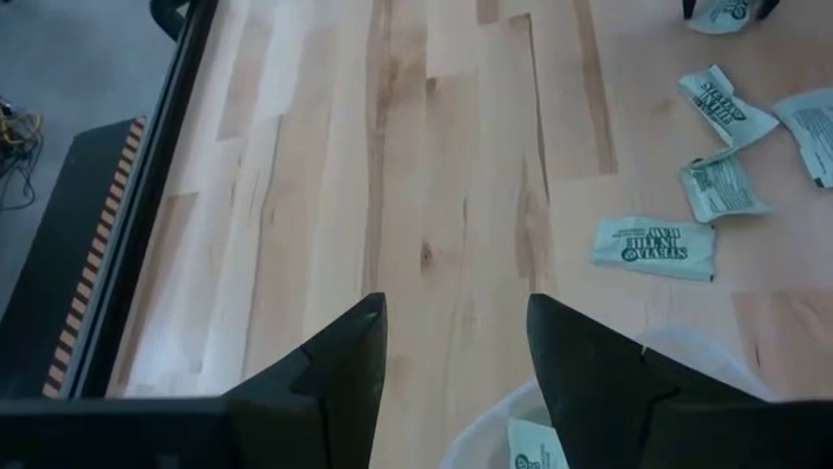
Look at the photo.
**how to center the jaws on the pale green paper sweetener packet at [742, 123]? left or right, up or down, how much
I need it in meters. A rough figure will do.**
Aligning the claw with the pale green paper sweetener packet at [742, 123] in the gripper frame takes 0.18 metres right and 0.04 metres up.

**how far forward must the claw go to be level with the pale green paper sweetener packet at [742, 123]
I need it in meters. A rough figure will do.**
The forward distance from the fingertips along the approach axis to the pale green paper sweetener packet at [742, 123] is 0.16 metres.

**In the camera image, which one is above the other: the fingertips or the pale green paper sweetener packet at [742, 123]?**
The pale green paper sweetener packet at [742, 123] appears above the fingertips in the camera image.

